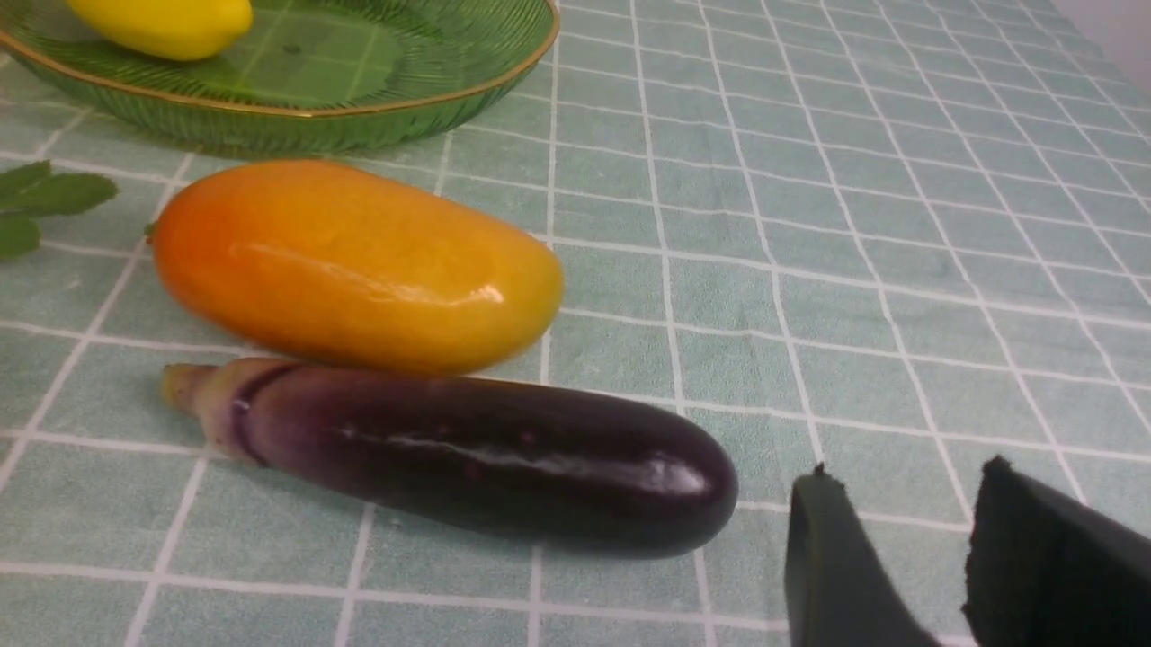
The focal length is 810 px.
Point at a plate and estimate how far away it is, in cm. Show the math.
Pixel: (378, 113)
Edge pixels: (40, 78), (524, 78)
Span in the image = 524 - 40 = 484 px
Physical span: about 18.6 cm
Distance = focal length * physical span / span in the image = 810 * 18.6 / 484 = 31.1 cm
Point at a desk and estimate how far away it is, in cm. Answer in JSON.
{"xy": [854, 225], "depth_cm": 38.0}
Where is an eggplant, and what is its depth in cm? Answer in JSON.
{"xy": [468, 468], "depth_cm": 19.9}
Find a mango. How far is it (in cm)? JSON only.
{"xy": [359, 265], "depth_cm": 22.8}
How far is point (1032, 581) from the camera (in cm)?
10.2
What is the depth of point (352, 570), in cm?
21.5
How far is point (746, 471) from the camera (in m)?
0.263
